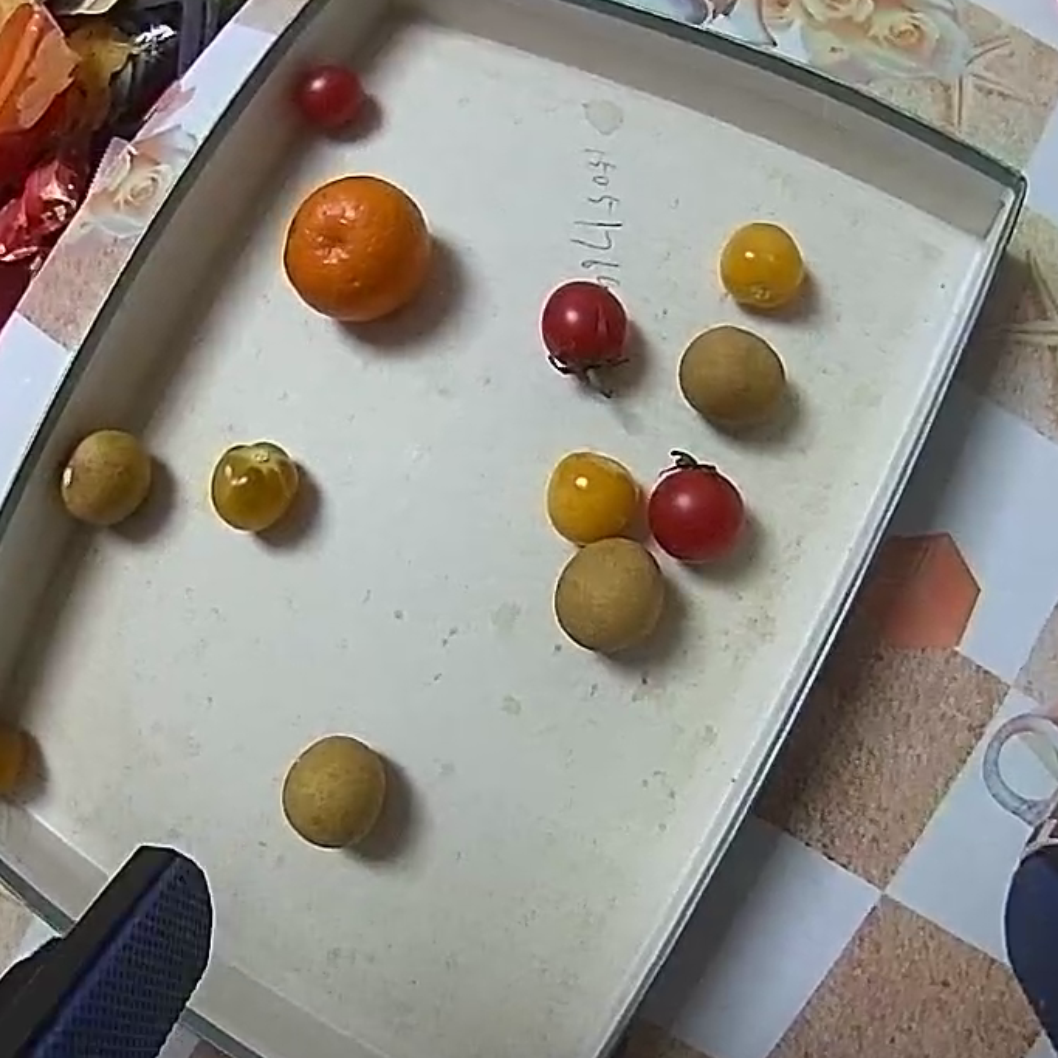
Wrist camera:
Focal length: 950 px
(1) From the camera's perspective, is 'to the left of the red cherry tomato at (693,510)' a wrong description of where the tan round fruit at (340,783) is?
Solution: no
(2) If this image were a map with north pointing up, which of the red cherry tomato at (693,510) or the tan round fruit at (340,783) would lie further north?
Solution: the red cherry tomato
(3) Suppose the picture is reflected across a vertical line. Would the tan round fruit at (340,783) then sit to the left or right of the red cherry tomato at (693,510)?
Solution: right
